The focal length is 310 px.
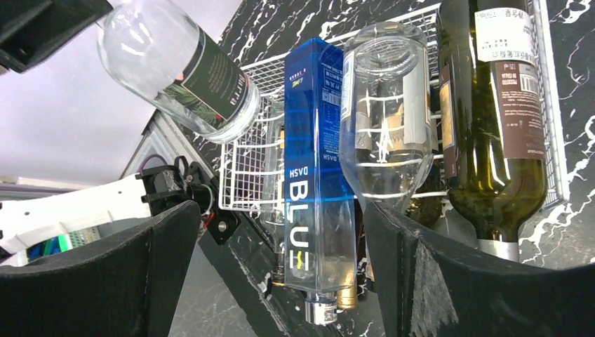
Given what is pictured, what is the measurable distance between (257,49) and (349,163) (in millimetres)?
444

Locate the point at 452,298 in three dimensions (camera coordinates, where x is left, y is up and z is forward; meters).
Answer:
(-0.036, -0.029, 0.070)

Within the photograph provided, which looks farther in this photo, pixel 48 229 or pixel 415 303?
pixel 48 229

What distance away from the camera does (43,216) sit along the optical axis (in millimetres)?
444

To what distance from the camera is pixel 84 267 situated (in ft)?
0.22

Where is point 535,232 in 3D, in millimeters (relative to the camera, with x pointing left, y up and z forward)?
(-275, -70, 350)

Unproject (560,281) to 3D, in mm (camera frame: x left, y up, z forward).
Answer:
(-39, -16, 45)

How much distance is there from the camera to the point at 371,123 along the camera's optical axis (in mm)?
286

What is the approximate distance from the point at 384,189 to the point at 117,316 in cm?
24.3

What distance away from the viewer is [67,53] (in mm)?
589

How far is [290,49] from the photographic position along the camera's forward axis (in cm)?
59.3

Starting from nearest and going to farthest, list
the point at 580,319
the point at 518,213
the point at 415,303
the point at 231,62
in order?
the point at 580,319 < the point at 415,303 < the point at 518,213 < the point at 231,62

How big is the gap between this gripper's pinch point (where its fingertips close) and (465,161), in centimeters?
18.0

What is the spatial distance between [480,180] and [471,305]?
0.695 ft

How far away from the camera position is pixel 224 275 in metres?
0.58

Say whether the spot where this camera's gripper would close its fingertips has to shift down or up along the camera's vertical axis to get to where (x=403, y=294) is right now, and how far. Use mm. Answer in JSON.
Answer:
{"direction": "down", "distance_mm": 23}

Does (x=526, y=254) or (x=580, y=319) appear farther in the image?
(x=526, y=254)

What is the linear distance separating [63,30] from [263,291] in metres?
0.46

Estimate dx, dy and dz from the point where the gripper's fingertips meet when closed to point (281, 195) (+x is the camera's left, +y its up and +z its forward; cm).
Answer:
(1.7, -1.8, 29.9)

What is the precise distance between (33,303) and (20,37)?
0.26 m

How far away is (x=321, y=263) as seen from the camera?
0.30 meters

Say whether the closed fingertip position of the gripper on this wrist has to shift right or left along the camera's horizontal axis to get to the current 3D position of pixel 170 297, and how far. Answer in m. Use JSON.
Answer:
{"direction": "left", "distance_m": 0.040}

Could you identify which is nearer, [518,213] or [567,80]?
[518,213]

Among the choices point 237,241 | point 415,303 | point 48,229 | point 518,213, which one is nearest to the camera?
point 415,303

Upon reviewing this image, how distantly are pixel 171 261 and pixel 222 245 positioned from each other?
50.9cm

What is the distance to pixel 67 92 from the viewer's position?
63.2 centimetres

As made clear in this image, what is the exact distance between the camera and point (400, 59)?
11.17 inches
